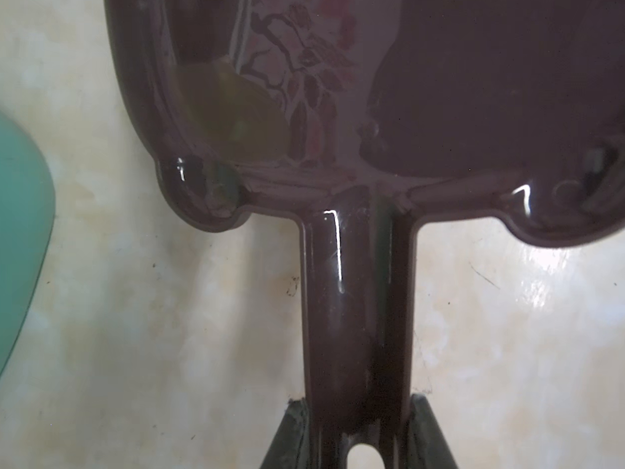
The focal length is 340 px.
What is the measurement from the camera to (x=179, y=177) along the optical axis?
0.332ft

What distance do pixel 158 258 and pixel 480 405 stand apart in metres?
0.18

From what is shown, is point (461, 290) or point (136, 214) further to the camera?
point (136, 214)

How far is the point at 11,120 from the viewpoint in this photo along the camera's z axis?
195 mm

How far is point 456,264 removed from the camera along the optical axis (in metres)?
0.15

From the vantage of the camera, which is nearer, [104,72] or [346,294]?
[346,294]

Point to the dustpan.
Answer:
[490, 75]

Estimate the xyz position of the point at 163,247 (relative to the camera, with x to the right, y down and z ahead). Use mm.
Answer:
(-76, 6, 184)

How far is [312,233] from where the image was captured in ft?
0.27

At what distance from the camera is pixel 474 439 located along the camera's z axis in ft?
0.52

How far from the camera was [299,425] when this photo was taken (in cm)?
7.4

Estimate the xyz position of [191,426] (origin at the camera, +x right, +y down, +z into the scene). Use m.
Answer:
(-0.064, 0.098, 0.192)

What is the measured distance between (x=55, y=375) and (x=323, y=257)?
0.20 meters

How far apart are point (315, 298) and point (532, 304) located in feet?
0.40

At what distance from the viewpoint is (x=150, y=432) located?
0.650 ft

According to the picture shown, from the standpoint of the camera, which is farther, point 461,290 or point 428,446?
point 461,290

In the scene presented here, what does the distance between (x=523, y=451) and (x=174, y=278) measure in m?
0.19

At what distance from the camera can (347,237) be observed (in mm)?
80
